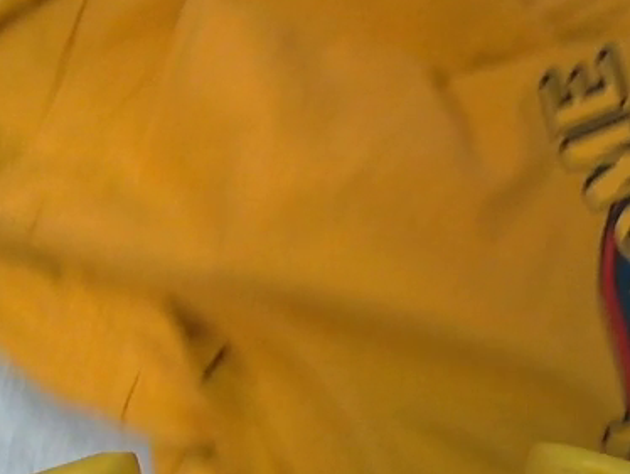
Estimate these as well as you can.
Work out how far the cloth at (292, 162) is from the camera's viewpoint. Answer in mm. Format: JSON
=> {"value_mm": 162}
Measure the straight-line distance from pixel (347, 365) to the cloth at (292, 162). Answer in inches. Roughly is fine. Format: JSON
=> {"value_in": 2}
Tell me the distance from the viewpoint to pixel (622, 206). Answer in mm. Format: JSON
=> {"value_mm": 182}
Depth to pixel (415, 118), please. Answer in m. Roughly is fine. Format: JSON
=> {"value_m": 0.18}
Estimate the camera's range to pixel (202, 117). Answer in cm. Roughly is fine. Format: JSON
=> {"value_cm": 18}
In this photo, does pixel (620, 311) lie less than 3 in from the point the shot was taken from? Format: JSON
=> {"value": false}
